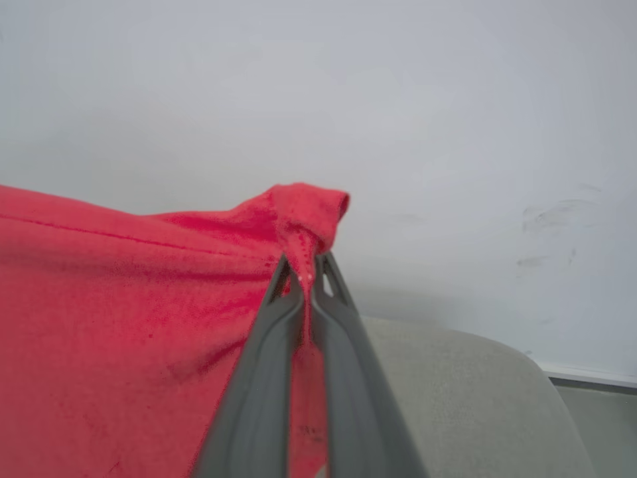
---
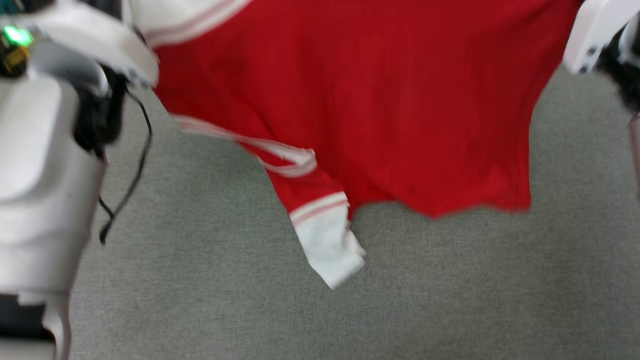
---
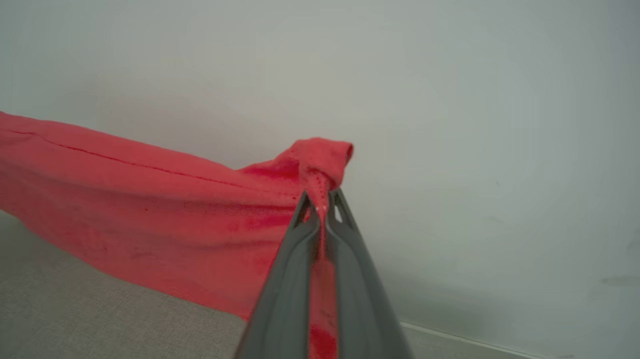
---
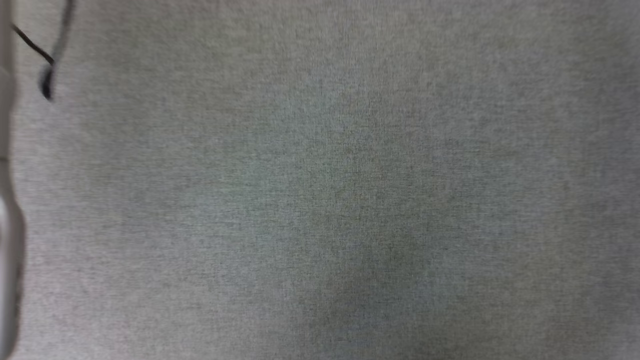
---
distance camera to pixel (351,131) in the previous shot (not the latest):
26.1 centimetres
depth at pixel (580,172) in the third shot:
23.6 centimetres
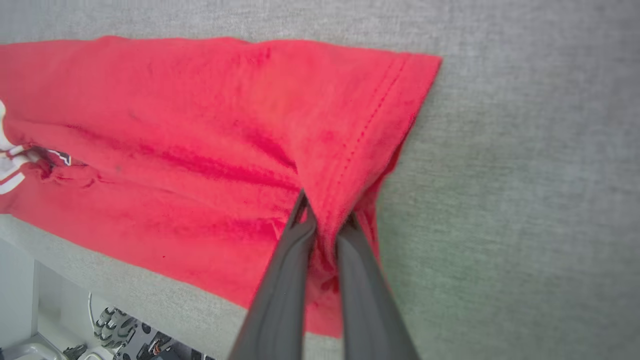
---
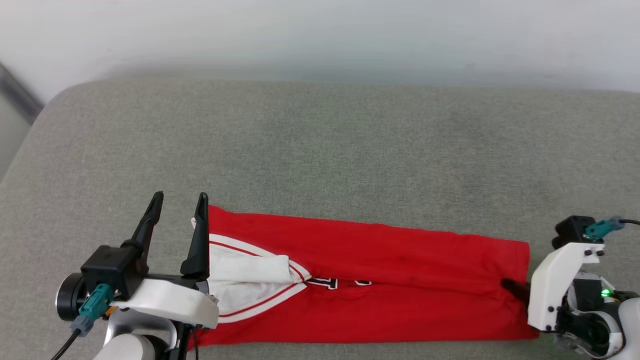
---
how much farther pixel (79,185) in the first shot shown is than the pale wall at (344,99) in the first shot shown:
10.2 centimetres
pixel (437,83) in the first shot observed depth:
37.0 centimetres
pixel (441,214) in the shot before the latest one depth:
10.7 centimetres
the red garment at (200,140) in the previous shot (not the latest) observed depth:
13.7 centimetres
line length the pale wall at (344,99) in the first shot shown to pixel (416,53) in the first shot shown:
9.0 centimetres
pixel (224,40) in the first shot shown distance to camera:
34.7 centimetres
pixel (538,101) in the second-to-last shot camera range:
9.4 centimetres
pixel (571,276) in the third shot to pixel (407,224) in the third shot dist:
25.2 centimetres
